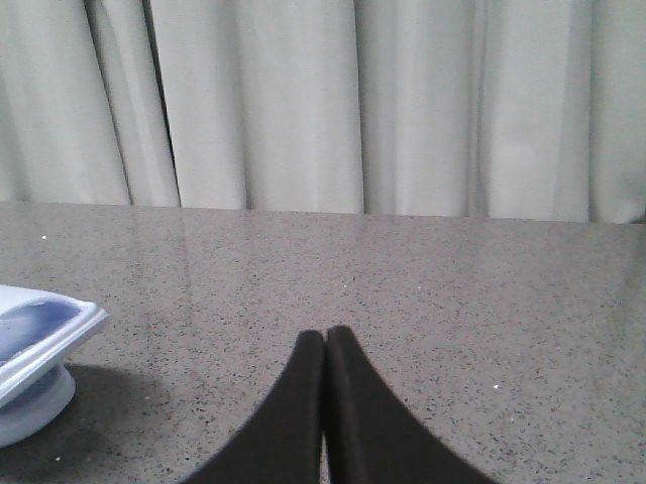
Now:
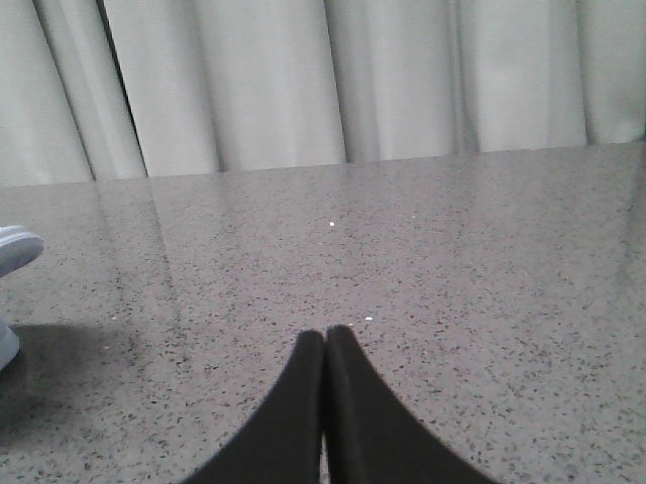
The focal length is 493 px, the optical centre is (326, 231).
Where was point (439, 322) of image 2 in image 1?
[428, 408]
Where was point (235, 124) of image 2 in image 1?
[265, 167]
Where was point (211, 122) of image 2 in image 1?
[243, 163]
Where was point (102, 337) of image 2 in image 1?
[143, 386]
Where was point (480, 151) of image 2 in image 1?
[489, 217]
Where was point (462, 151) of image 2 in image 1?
[472, 213]
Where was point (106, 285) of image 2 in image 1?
[145, 330]
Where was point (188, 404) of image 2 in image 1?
hidden
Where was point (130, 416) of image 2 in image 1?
[168, 470]
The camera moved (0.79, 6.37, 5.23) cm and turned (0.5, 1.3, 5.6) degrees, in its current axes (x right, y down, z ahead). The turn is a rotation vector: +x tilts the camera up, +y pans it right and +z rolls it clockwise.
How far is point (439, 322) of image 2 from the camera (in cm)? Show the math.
Match in image 1: (428, 408)
Lens distortion: small
Without the rotation = (428, 408) rotated by (-0.5, -1.3, -5.6) degrees = (434, 402)
Disparity in y = 402 − 322 = 80 px
Pixels from centre = 402 − 231 = 171 px
Depth = (focal length × move down − pixels from centre × move ahead) / disparity = (493 × 6.37 − 171 × 5.23) / 80 = (3140.41 − 894.33) / 80 = 2246.08 / 80 = 28.1 cm
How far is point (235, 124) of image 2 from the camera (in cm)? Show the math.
Match in image 1: (265, 167)
Lens distortion: small
Without the rotation = (265, 167) rotated by (-0.5, -1.3, -5.6) degrees = (248, 178)
Disparity in y = 178 − 124 = 54 px
Pixels from centre = 178 − 231 = -53 px
Depth = (focal length × move down − pixels from centre × move ahead) / disparity = (493 × 6.37 − (-53) × 5.23) / 54 = (3140.41 − (-277.19)) / 54 = 3417.6 / 54 = 63.3 cm
